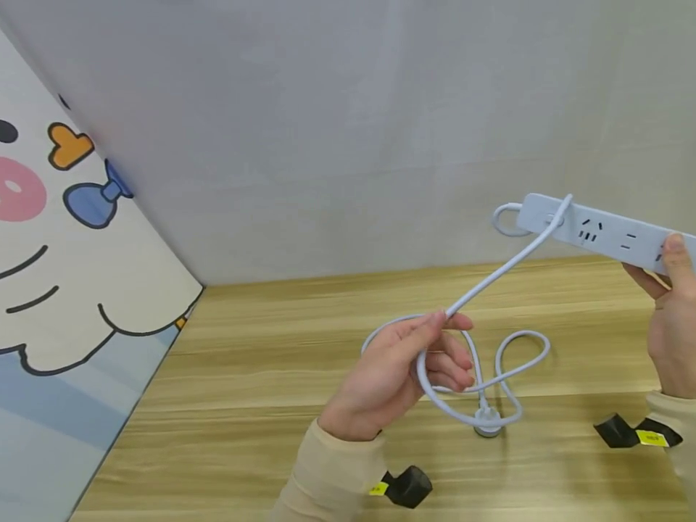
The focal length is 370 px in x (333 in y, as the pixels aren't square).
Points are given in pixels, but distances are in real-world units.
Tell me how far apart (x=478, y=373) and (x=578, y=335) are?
17.8 centimetres

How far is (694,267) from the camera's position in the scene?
0.936 ft

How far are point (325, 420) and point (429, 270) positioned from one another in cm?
46.0

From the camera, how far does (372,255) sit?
0.731 metres

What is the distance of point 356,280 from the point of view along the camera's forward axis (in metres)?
0.744

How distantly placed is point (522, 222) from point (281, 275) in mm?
520

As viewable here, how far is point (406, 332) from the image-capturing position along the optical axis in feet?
1.082

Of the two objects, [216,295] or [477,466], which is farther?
[216,295]

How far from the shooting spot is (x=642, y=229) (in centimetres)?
31.2

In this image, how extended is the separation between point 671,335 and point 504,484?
27.6 centimetres

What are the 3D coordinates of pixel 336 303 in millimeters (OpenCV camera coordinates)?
(-20, 89, 706)

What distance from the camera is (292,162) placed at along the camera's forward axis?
0.639 m

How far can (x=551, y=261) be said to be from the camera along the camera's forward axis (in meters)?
0.655

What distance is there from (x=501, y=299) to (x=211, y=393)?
1.678 ft

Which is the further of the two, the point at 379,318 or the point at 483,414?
the point at 379,318

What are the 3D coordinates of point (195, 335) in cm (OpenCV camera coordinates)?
(-27.8, 15.2, 72.5)

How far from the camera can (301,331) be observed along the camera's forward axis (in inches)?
26.60

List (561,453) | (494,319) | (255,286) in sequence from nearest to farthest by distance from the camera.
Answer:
(561,453) < (494,319) < (255,286)

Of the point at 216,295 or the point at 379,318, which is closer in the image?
the point at 379,318

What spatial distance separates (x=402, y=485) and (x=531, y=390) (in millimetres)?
272

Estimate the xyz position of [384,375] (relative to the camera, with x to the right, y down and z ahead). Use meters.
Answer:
(0.031, 0.106, 0.306)

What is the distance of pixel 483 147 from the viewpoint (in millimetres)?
577

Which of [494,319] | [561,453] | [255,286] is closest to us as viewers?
[561,453]
